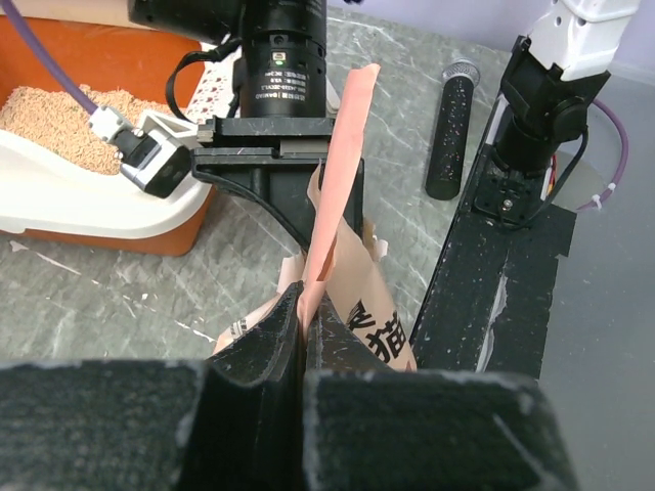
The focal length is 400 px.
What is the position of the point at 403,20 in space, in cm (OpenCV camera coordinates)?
(13.7, -40.1, 70.0)

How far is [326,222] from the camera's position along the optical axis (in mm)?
132

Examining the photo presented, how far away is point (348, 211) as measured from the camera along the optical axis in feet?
0.80

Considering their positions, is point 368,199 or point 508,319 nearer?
point 508,319

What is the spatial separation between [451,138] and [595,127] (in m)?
0.22

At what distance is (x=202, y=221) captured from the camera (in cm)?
43.4

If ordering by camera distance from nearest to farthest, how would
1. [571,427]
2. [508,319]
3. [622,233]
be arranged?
[571,427] < [508,319] < [622,233]

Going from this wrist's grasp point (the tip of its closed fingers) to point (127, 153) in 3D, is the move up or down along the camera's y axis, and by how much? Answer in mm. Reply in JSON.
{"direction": "up", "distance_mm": 77}

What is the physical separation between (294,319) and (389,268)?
0.32 m

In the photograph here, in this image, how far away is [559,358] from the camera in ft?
1.22

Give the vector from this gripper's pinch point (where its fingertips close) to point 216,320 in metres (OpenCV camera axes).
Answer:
(-0.101, 0.053, 0.239)

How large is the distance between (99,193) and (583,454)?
0.45 m

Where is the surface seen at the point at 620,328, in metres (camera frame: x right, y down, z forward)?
(0.289, 0.079, 0.388)

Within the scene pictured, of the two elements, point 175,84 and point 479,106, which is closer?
point 175,84

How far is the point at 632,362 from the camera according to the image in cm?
37.1

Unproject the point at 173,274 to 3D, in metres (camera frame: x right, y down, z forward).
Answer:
(-0.158, 0.027, 0.414)

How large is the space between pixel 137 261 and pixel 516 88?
43.2 cm

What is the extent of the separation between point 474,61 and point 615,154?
24.7 cm

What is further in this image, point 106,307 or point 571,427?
point 106,307

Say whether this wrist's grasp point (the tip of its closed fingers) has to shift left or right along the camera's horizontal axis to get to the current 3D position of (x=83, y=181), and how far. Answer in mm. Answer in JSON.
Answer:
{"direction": "left", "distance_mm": 182}

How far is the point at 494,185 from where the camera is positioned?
18.40 inches

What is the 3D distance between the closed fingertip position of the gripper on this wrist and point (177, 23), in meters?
0.18

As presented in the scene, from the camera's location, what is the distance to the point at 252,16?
239 mm

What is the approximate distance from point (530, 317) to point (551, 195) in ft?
0.52

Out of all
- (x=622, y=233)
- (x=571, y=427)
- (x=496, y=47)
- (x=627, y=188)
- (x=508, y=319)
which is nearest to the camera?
(x=571, y=427)

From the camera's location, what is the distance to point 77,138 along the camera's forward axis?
0.49 metres

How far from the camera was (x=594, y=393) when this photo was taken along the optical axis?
356mm
